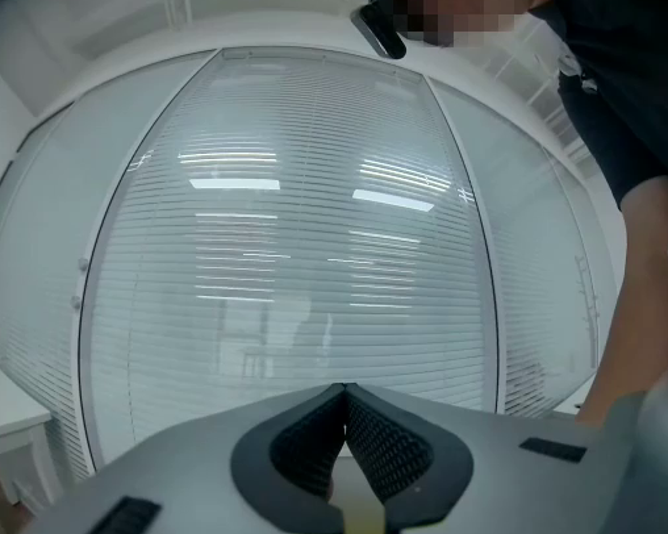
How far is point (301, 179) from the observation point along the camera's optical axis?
0.476m

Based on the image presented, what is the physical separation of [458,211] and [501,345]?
0.405 metres

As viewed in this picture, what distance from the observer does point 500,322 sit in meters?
0.428

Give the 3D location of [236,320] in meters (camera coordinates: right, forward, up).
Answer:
(-0.192, 0.360, -0.101)

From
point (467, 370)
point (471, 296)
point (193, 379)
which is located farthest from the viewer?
point (471, 296)

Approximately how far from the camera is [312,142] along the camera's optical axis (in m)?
0.521

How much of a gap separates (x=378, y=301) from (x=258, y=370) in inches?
10.92

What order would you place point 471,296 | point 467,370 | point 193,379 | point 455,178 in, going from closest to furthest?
point 193,379
point 467,370
point 471,296
point 455,178

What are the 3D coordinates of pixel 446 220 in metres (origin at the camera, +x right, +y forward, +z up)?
(0.312, 0.508, 0.136)

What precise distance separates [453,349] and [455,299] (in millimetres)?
123

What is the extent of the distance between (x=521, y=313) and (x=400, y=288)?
0.441 meters

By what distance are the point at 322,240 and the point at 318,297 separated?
12.7cm

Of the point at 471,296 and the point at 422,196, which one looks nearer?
the point at 471,296

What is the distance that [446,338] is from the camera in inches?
15.91

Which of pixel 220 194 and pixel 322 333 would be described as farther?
pixel 220 194

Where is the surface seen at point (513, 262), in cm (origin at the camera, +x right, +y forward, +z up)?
(58.0, 51.0, 2.9)

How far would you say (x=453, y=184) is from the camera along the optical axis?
1.838ft

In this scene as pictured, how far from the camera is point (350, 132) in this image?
558 mm

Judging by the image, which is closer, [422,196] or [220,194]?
[220,194]

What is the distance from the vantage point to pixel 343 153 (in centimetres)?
52.4

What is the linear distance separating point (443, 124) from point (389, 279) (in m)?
0.748

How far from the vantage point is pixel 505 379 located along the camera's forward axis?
384 millimetres

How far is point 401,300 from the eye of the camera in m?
0.417
